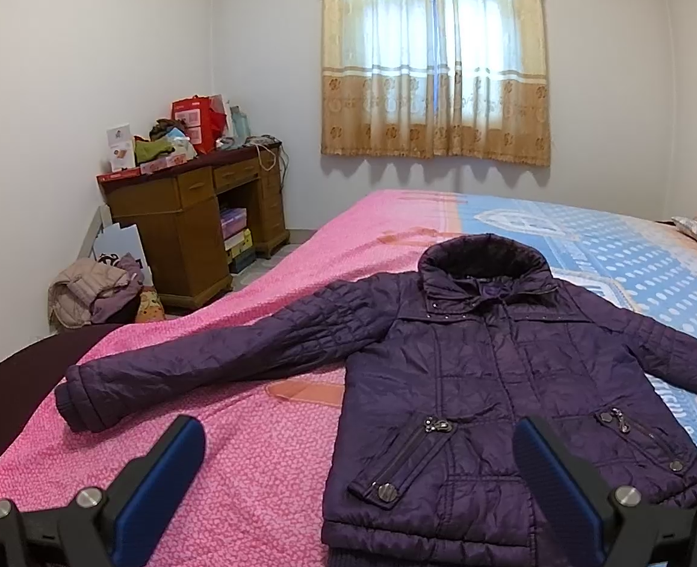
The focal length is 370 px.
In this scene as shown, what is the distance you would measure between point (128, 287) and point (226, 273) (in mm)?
562

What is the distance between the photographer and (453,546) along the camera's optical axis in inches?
8.90

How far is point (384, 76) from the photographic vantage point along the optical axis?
2.060 m

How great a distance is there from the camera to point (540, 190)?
2143 millimetres

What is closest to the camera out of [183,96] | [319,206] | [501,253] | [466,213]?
[501,253]

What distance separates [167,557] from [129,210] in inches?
67.70

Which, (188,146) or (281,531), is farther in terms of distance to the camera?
(188,146)

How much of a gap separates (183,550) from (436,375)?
330 millimetres

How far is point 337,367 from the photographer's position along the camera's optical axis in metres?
0.459

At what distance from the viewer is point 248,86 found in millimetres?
2273

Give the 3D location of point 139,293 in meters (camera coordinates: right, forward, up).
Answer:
(-0.967, 1.536, -0.030)

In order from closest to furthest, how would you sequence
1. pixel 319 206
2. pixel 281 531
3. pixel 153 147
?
pixel 281 531, pixel 153 147, pixel 319 206

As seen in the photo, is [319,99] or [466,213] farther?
[319,99]

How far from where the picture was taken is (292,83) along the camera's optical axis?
2.217 meters

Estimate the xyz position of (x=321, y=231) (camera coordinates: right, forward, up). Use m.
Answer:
(-0.076, 1.024, 0.145)

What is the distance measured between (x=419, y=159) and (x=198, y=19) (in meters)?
1.850

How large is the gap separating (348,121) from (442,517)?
2312 mm

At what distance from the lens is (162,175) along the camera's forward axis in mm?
1457

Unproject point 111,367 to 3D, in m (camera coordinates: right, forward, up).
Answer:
(-0.261, 0.343, -0.087)

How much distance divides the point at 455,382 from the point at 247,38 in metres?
2.645

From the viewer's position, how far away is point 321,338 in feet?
1.531

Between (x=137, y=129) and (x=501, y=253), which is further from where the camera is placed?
(x=137, y=129)

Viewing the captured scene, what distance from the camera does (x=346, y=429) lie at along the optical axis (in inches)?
13.46
